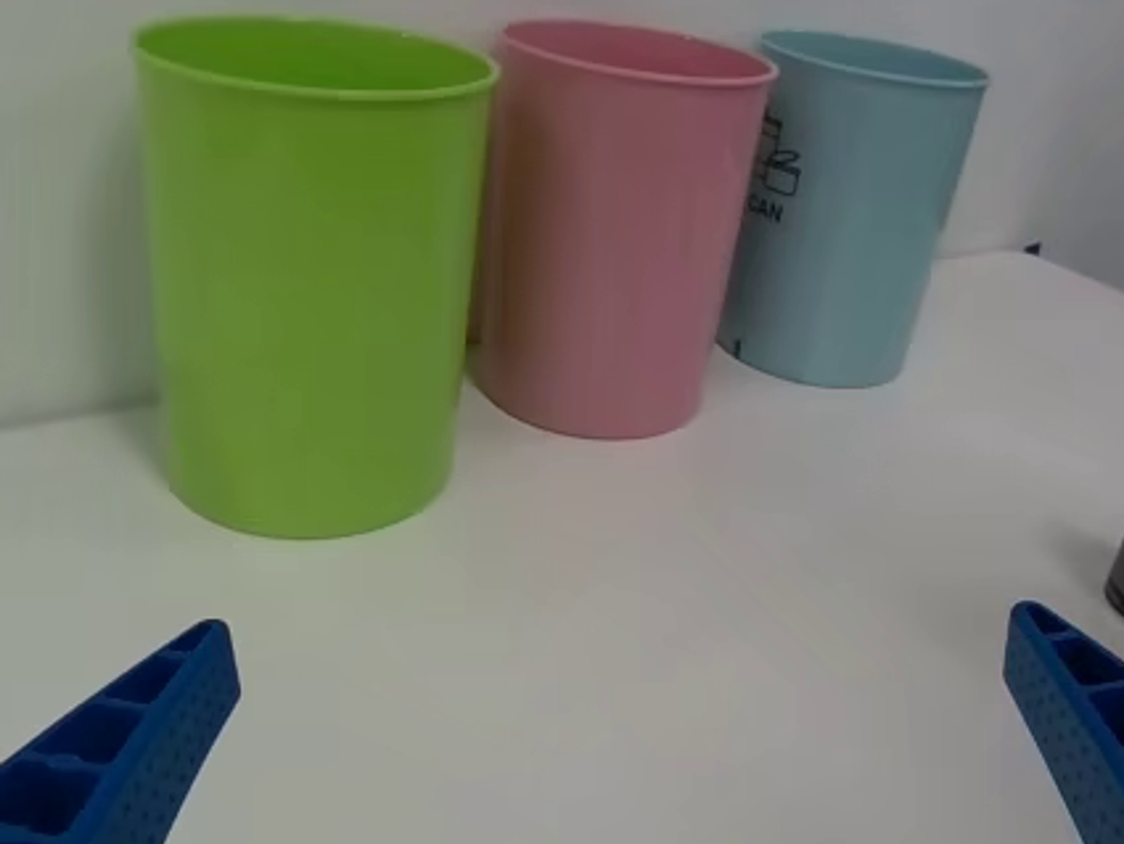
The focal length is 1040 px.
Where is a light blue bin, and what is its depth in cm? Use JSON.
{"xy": [852, 181], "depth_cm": 64.1}
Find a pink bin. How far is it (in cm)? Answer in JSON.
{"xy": [614, 199], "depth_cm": 53.8}
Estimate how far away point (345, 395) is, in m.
0.461
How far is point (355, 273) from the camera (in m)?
0.438
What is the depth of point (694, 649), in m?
0.456
